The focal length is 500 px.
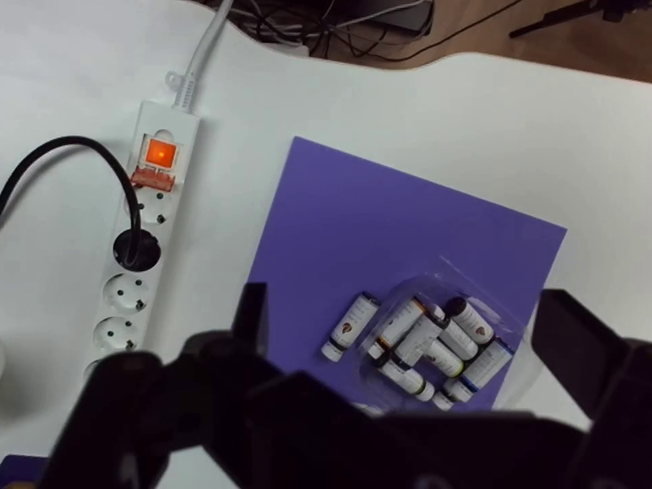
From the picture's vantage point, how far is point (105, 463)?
0.079 m

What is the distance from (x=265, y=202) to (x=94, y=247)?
0.541 ft

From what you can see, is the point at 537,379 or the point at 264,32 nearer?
the point at 537,379

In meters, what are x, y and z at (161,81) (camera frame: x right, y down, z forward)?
(-0.145, -0.144, 0.436)

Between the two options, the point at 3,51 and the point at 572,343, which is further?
the point at 3,51

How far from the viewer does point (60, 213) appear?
0.445 m

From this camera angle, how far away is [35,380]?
0.479 metres

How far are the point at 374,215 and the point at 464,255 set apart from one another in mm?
113

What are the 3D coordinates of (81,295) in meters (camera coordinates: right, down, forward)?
(-0.233, 0.049, 0.467)

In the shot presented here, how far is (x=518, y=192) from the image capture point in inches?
21.20

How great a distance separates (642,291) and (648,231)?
0.238ft

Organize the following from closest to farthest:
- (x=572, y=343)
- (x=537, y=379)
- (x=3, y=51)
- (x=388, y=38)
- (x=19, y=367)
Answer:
(x=572, y=343) < (x=3, y=51) < (x=19, y=367) < (x=537, y=379) < (x=388, y=38)

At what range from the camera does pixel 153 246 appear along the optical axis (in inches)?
16.90

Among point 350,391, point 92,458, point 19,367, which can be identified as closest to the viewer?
point 92,458

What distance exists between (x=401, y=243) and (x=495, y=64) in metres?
0.200

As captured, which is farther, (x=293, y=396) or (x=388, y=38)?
(x=388, y=38)

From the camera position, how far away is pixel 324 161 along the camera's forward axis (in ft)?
1.591

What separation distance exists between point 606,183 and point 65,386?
60.8 centimetres

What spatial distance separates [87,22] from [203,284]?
25.1 centimetres

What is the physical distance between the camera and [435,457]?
0.075 metres

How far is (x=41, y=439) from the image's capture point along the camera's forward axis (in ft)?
1.625

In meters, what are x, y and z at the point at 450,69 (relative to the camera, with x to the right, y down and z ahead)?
(0.121, -0.171, 0.492)

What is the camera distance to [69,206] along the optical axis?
17.51 inches
